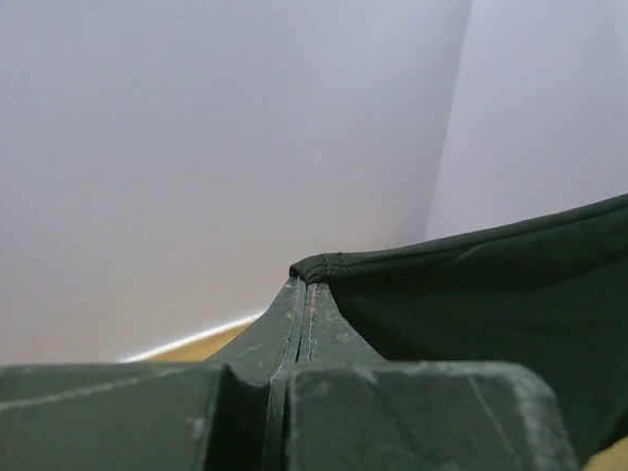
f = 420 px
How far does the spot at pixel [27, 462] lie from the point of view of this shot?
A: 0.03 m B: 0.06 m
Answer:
A
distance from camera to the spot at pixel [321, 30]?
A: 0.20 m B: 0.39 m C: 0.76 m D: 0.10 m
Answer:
C
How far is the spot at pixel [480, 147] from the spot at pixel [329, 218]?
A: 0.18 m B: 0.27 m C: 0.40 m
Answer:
C
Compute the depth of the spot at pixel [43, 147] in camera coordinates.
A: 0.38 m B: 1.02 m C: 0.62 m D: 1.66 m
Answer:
C
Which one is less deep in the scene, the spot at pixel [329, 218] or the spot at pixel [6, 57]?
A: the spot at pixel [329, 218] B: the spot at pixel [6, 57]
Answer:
B
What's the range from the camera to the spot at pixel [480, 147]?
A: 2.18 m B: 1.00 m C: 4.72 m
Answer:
B
